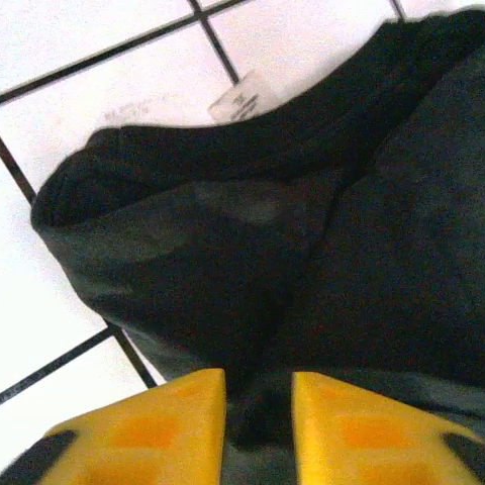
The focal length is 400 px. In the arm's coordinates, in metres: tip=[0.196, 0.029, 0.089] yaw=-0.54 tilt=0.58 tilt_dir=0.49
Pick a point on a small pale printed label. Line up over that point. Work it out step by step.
Small pale printed label: at (241, 101)
Going straight down, the gripper lands at: (204, 338)
Gap right in the image ≈ 0.021 m
Gap up in the image ≈ 0.101 m
Image right, in the arm's axes = (cos(yaw), sin(yaw)) = (cos(-0.54), sin(-0.54)) = (0.858, -0.514)
Image up, in the arm's axes = (-sin(yaw), cos(yaw)) = (0.514, 0.858)
Move = gap right × image right + gap up × image up = 0.021 × (0.858, -0.514) + 0.101 × (0.514, 0.858) = (0.070, 0.076) m
Target = tip + move = (0.196, 0.029) + (0.070, 0.076) = (0.266, 0.105) m
Length of the move = √(0.070² + 0.076²) = 0.103 m
Lined up already (within 0.02 m)? 0.103 ≥ 0.02, so no
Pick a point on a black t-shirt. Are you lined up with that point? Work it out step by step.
Black t-shirt: at (335, 232)
Going straight down, the gripper lands at: (204, 338)
Gap right in the image ≈ 0.060 m
Gap up in the image ≈ 0.042 m
Image right, in the arm's axes = (cos(yaw), sin(yaw)) = (cos(-0.54), sin(-0.54)) = (0.858, -0.514)
Image up, in the arm's axes = (-sin(yaw), cos(yaw)) = (0.514, 0.858)
Move = gap right × image right + gap up × image up = 0.060 × (0.858, -0.514) + 0.042 × (0.514, 0.858) = (0.073, 0.005) m
Target = tip + move = (0.196, 0.029) + (0.073, 0.005) = (0.269, 0.034) m
Length of the move = √(0.073² + 0.005²) = 0.073 m
Lined up (within 0.02 m)? 0.073 ≥ 0.02, so no
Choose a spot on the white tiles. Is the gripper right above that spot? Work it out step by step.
White tiles: at (54, 71)
Going straight down, the gripper lands at: (204, 338)
Gap right in the image ≈ -0.057 m
Gap up in the image ≈ 0.105 m
Image right, in the arm's axes = (cos(yaw), sin(yaw)) = (cos(-0.54), sin(-0.54)) = (0.858, -0.514)
Image up, in the arm's axes = (-sin(yaw), cos(yaw)) = (0.514, 0.858)
Move = gap right × image right + gap up × image up = -0.057 × (0.858, -0.514) + 0.105 × (0.514, 0.858) = (0.005, 0.119) m
Target = tip + move = (0.196, 0.029) + (0.005, 0.119) = (0.201, 0.148) m
Length of the move = √(0.005² + 0.119²) = 0.119 m
Lined up (within 0.02 m)? 0.119 ≥ 0.02, so no
